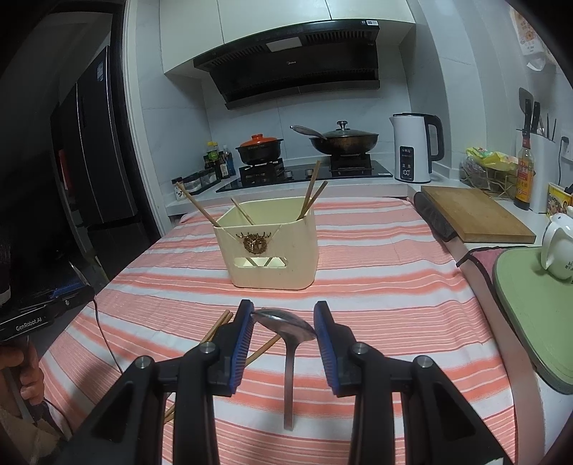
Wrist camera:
Less than 0.095m from the camera: is that where pixel (336, 362) is? Reply YES or NO.
YES
What's the distance to pixel (305, 347) from the camera position (m)? Digits only.
0.266
How far is pixel (336, 362) to pixel (305, 347) (m)? Digits only.
0.214
farther from camera: pixel (453, 254) or pixel (162, 200)?
pixel (162, 200)
Give the range difference of pixel (348, 168) relative to pixel (435, 350). Answer in m. Digits only.
0.684
Guess how far pixel (342, 92) is from the lens. Answer in m. Digits only.
0.982
how far apart pixel (342, 92) and pixel (348, 168)
Answer in m. Digits only.
0.540
What is the true 3D distance from pixel (435, 350) to pixel (162, 200) (m)? Digits only.
1.098
